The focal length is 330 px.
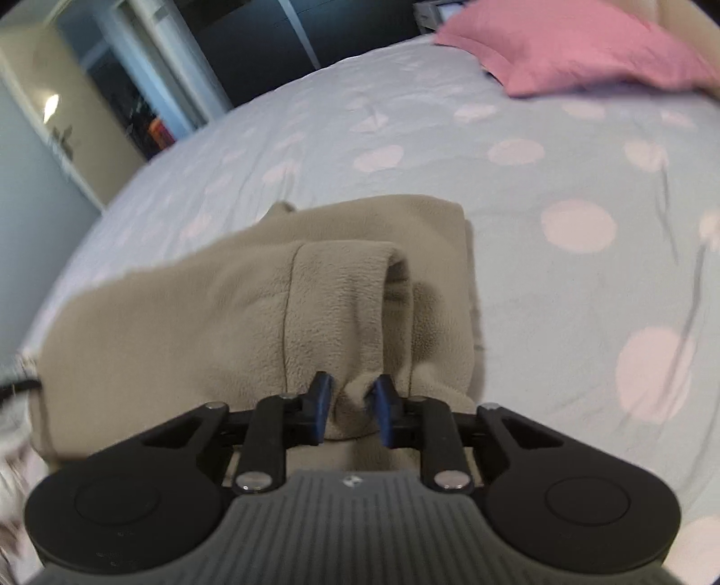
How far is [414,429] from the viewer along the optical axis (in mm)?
88

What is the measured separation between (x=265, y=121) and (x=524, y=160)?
748 millimetres

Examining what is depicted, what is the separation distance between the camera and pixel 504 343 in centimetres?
20.8

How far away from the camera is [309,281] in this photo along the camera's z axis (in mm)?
150

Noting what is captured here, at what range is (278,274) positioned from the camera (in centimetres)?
15.6

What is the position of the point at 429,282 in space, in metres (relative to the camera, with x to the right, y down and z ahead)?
(0.044, -0.012, 0.198)

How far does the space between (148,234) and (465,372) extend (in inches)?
27.29

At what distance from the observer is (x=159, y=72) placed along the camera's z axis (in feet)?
7.88

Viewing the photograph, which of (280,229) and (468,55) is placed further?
(468,55)

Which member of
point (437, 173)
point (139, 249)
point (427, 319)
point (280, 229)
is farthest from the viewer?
point (139, 249)

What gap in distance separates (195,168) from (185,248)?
1.465ft

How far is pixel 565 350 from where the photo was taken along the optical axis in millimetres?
187

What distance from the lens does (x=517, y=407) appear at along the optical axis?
17.9 cm

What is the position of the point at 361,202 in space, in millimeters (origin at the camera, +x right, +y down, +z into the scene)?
(4, -75, 244)

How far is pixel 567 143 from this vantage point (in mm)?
314

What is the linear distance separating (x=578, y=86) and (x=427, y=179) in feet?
1.16

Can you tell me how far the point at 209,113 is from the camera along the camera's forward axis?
193.0cm

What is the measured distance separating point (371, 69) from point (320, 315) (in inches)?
38.38

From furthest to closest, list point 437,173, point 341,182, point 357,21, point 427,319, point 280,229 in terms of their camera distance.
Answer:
point 357,21 > point 341,182 > point 437,173 > point 280,229 > point 427,319

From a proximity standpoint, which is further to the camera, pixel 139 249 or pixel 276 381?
pixel 139 249

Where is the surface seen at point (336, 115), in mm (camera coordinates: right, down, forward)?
(-40, -383, 610)

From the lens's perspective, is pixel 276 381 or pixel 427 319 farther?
pixel 427 319

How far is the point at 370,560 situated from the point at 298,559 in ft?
0.03
